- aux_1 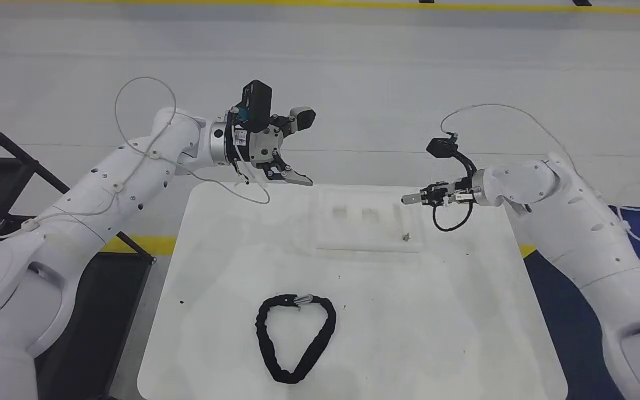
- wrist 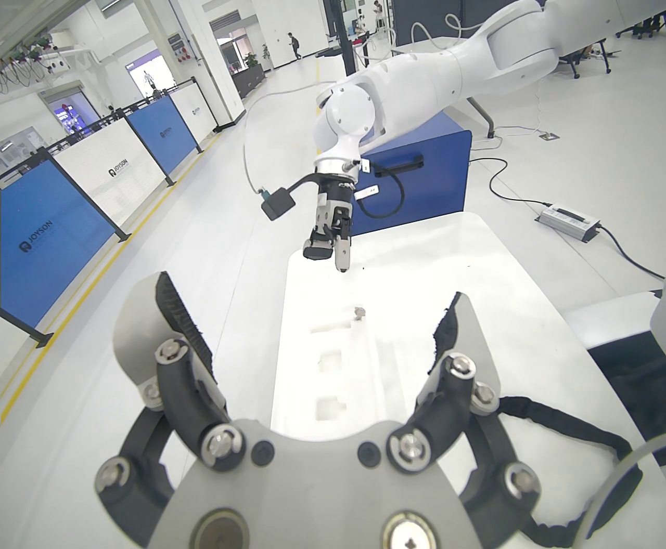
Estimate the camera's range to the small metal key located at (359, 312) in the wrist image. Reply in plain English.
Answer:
The small metal key located at (359, 312) in the wrist image has a depth from the camera of 0.56 meters.
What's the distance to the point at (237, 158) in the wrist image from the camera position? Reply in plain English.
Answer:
The camera is separated from the point at (237, 158) in the wrist image by 3.83 meters.
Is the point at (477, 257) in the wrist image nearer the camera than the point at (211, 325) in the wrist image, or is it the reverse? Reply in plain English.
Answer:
Of the point at (477, 257) in the wrist image and the point at (211, 325) in the wrist image, the shallower in depth is the point at (477, 257) in the wrist image.
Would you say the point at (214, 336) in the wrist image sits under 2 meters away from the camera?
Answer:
yep
